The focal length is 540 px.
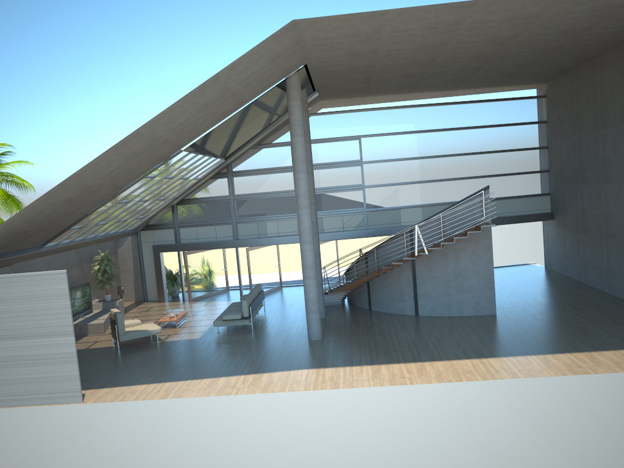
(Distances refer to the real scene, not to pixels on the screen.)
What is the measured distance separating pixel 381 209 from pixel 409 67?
619 cm

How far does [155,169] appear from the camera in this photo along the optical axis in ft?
46.1

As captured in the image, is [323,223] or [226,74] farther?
[323,223]

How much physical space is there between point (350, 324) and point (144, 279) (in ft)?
33.1

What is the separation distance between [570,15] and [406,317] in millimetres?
8693

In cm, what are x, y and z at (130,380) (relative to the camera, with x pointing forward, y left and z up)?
(1223, 412, -332)

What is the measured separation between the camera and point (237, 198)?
20.5 metres

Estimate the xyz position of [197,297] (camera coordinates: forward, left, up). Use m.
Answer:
(21.12, 4.49, -2.49)

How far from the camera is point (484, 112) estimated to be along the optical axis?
20365 millimetres

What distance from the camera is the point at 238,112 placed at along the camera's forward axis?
13.8 metres

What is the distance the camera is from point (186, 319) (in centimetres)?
1775

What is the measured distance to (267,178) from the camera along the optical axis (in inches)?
800

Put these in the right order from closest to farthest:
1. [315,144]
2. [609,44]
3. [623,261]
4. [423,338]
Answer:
[423,338]
[609,44]
[623,261]
[315,144]

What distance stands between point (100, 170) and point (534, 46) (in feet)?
36.5

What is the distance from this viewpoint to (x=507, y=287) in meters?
18.6

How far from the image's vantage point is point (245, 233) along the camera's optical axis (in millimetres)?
20612

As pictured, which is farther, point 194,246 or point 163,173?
point 194,246

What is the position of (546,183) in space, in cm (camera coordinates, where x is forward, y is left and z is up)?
(2087, -905, 194)

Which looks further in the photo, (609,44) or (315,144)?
(315,144)

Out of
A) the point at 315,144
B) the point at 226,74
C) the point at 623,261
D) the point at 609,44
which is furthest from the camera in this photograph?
the point at 315,144

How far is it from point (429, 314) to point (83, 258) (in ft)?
39.7

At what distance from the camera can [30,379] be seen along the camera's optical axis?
1111 cm

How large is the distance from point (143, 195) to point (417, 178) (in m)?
9.90
